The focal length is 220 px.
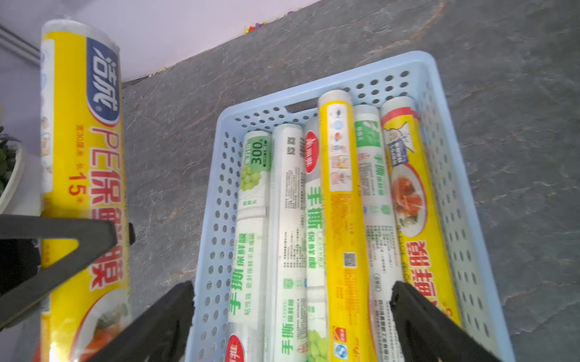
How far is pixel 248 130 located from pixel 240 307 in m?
0.215

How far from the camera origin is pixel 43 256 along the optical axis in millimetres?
114

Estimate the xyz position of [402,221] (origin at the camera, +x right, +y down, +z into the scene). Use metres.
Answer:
(0.111, 0.037, 0.213)

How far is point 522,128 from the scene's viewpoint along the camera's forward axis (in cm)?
22.6

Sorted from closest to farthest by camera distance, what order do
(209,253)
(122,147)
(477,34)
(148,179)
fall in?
(122,147) → (209,253) → (477,34) → (148,179)

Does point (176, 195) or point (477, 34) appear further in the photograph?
point (176, 195)

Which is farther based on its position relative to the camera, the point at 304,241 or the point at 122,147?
the point at 304,241

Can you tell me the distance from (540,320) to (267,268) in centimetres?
24.7

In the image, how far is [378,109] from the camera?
26.7 cm

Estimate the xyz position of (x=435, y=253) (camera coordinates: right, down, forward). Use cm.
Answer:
(12.9, 6.0, 19.2)

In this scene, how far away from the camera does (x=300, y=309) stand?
0.224m

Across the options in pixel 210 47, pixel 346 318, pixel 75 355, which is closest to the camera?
pixel 75 355

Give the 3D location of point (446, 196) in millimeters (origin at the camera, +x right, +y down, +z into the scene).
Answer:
(140, 13, 193)

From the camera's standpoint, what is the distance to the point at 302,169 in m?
0.273

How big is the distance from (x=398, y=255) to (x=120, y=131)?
245 mm

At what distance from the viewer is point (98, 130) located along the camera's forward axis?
0.430ft

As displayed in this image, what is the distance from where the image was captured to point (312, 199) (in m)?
0.243

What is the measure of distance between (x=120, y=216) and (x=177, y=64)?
0.540 m

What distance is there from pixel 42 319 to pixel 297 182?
214 mm

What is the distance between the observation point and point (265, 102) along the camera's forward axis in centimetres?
27.0

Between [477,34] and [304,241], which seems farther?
[477,34]

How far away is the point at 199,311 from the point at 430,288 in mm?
219

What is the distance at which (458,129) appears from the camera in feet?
0.818
